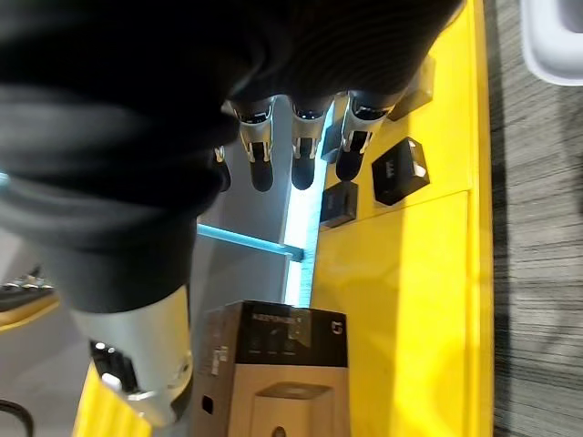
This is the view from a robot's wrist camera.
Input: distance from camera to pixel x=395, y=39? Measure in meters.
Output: Pixel x=395, y=39 appears at a camera distance of 0.066 meters.
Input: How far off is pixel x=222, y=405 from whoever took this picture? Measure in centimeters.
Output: From where the picture was taken, pixel x=222, y=405 is about 49.8 centimeters away.
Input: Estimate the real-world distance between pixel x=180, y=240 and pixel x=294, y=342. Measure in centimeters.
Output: Between pixel x=180, y=240 and pixel x=294, y=342, the distance is 55.3 centimeters.
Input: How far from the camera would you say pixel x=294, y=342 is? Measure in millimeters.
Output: Pixel x=294, y=342 appears at a camera distance of 567 millimeters.
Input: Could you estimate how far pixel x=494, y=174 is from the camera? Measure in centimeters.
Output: Pixel x=494, y=174 is at a depth of 60.7 centimeters.
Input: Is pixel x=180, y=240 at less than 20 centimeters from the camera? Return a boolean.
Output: true
